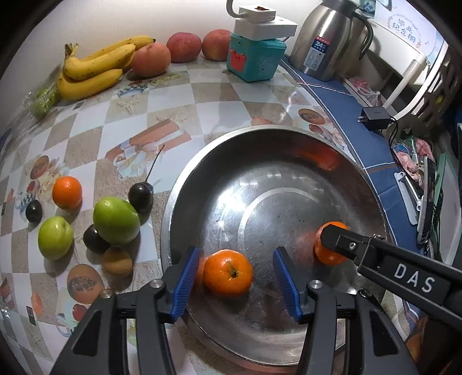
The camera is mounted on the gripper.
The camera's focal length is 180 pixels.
Input: For my lab report, what is the width of the orange at pixel (228, 273) in millimetres?
Output: ~37 millimeters
Input: What's the distance from my viewpoint to the teal box at pixel (254, 62) in millimetres?
Output: ~220 millimeters
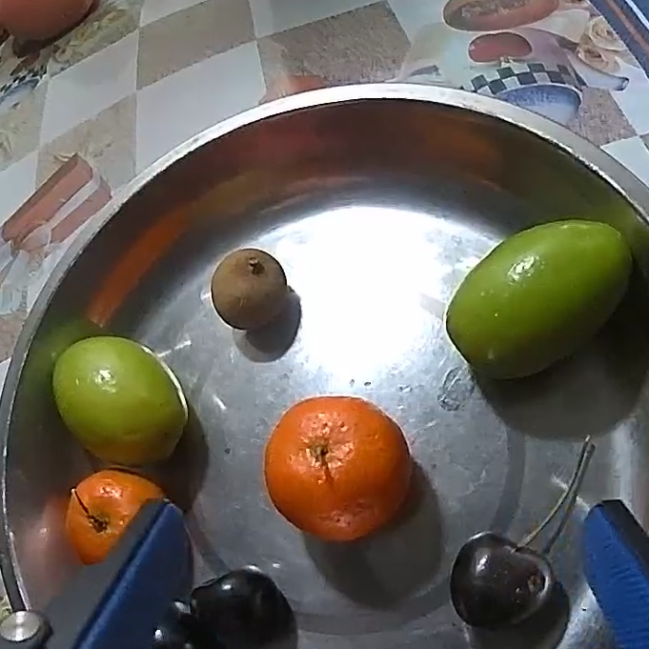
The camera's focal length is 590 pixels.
Input: For my lab report, what is the width of the longer oval green fruit at pixel (537, 299) in millimetres?
Output: ~37 millimeters
Input: What's the distance from my viewpoint to the smaller tangerine at pixel (104, 514) in millimetres?
Output: ~160 millimeters
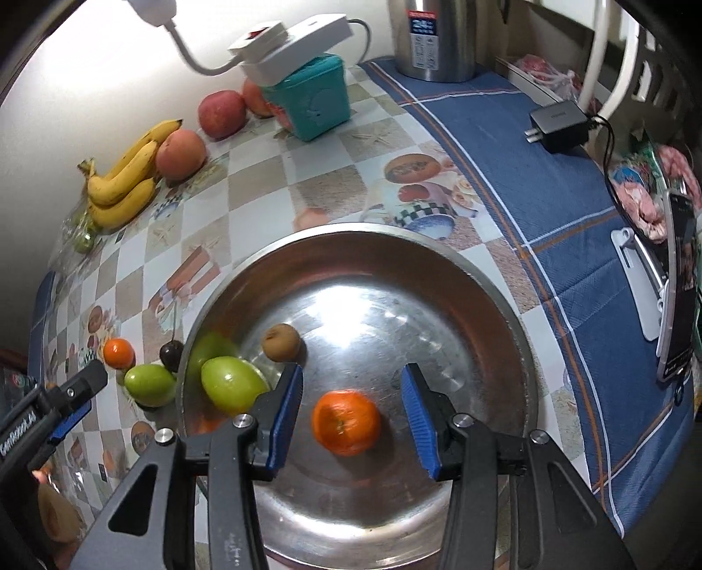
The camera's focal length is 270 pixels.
Input: For my lab report, what is the width of the small brown fruit at pixel (281, 343) in millimetres?
Output: ~28 millimeters
Input: What's the distance from my viewpoint to the teal box at pixel (316, 101) in millimetres?
Output: ~217 millimeters
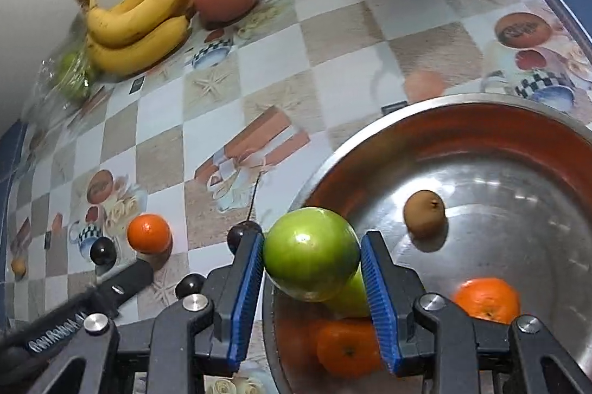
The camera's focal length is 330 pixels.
Input: For my lab report, what is the width of the green apple at pixel (311, 252) in millimetres?
Output: ~33 millimeters
Input: What's the distance from my viewpoint to the brown kiwi at pixel (425, 214) in millimetres?
Output: ~176 millimeters
